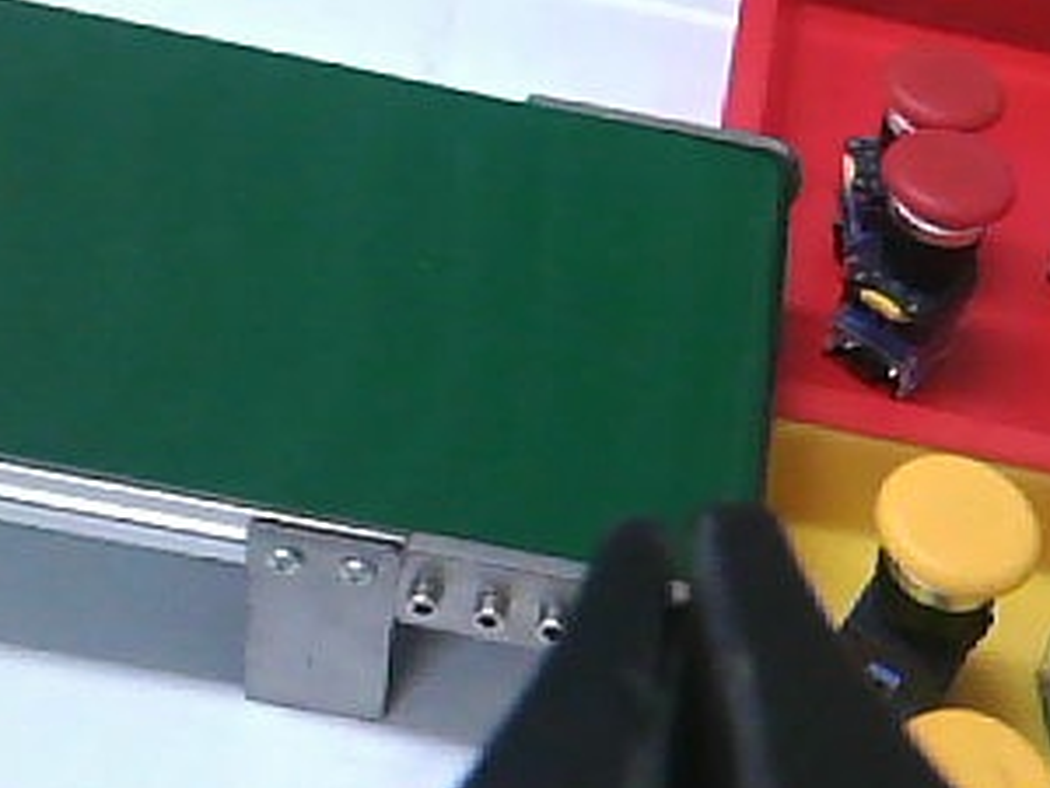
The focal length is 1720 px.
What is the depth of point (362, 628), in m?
0.386
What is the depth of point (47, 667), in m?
0.410
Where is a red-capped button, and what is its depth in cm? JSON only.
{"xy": [939, 89], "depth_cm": 50.9}
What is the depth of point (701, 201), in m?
0.465
